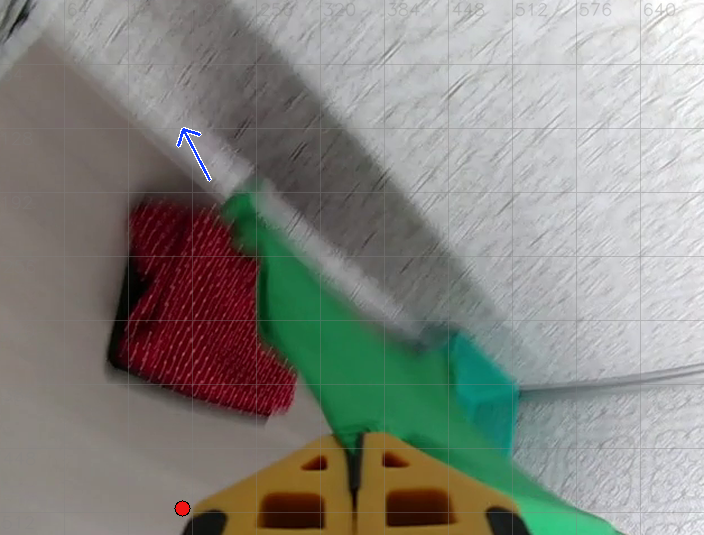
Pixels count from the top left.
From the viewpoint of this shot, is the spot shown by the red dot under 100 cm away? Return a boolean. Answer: true
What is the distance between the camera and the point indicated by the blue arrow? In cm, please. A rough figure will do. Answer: The camera sees the point indicated by the blue arrow at a depth of 52 cm.
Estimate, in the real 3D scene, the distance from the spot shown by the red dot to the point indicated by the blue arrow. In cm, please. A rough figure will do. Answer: The segment joining the spot shown by the red dot and the point indicated by the blue arrow has a length of 45 cm.
